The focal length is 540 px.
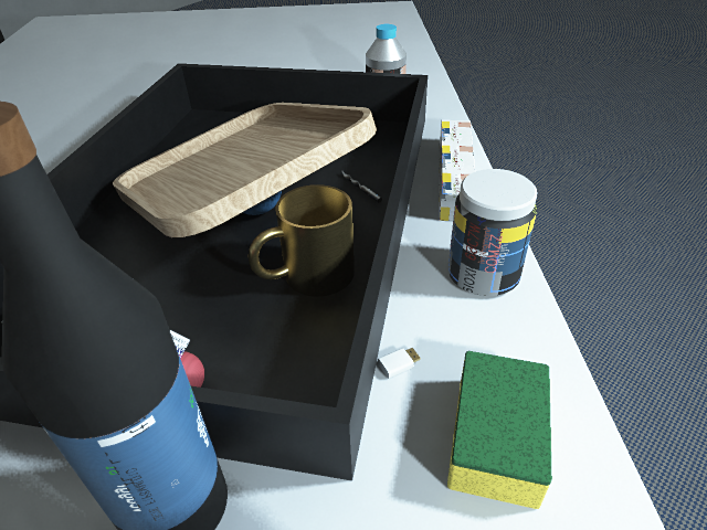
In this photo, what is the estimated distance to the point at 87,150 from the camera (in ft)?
2.141

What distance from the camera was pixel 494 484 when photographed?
37.2 cm

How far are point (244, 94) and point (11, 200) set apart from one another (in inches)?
27.74

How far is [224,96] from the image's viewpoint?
870mm

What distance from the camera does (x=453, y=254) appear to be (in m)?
0.538

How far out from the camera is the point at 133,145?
2.440 feet

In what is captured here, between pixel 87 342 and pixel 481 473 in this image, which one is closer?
pixel 87 342

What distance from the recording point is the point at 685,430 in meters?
1.358

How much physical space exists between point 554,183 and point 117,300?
2230 mm

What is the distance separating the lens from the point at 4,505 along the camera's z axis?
0.394 metres

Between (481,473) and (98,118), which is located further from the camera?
(98,118)

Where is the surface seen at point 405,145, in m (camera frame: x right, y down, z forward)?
(0.062, -0.142, 0.635)

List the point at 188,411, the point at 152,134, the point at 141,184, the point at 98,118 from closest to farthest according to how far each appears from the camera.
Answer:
1. the point at 188,411
2. the point at 141,184
3. the point at 152,134
4. the point at 98,118

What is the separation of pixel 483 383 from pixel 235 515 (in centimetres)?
20.7

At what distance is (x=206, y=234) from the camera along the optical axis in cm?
63.2

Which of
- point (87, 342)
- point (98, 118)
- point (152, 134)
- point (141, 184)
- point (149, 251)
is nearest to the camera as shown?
point (87, 342)

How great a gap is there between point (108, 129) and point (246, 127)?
7.07 inches

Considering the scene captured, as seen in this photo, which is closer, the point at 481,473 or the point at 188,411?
the point at 188,411

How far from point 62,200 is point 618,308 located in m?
1.596

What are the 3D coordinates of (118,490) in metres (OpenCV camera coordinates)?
(-0.131, 0.126, 0.299)

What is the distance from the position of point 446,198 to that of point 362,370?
0.971 feet

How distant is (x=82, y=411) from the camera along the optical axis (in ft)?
0.822

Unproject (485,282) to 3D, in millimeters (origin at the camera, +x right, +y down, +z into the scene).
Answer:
(130, 17, 526)
